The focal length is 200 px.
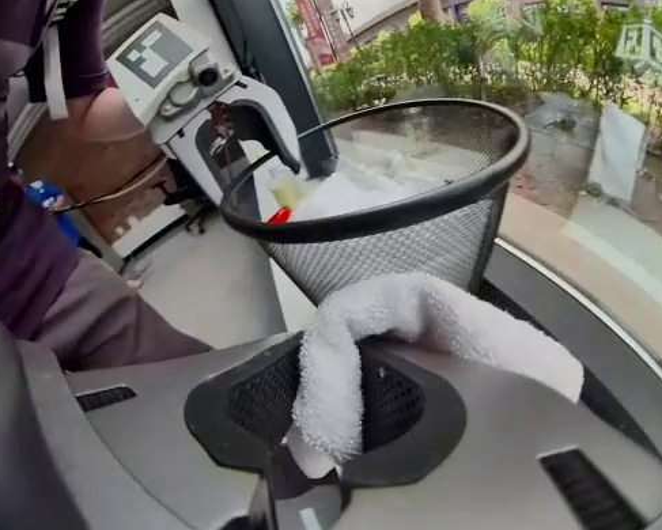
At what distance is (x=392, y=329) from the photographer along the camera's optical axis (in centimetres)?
9.5

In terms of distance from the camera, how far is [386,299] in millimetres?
94

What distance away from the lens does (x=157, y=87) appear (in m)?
0.101

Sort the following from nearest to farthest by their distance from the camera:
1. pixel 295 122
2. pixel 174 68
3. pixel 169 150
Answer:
pixel 174 68
pixel 169 150
pixel 295 122

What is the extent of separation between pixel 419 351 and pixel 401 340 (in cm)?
1.1

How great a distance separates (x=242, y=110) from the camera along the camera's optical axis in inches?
6.13

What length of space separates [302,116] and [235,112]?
523 mm

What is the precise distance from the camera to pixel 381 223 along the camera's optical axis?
0.259ft

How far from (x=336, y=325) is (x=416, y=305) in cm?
3.8

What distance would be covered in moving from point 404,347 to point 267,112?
212 millimetres

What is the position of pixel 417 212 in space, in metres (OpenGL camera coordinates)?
(0.035, 0.020, -0.076)

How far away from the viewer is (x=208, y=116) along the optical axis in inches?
5.43

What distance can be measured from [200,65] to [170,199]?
1958 mm

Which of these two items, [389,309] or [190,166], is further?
[190,166]

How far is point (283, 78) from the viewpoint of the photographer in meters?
0.464

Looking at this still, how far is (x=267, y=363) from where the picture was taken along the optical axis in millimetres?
78

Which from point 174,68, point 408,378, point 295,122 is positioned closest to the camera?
point 408,378

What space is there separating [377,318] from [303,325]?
30.1 centimetres

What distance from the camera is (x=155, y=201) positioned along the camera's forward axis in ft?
5.944

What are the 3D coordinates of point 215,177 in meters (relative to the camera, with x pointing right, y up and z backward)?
(-0.104, 0.076, -0.158)

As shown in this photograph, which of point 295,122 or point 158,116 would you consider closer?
point 158,116

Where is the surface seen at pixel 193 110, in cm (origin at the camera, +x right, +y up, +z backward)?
(-12.3, 13.3, -12.9)
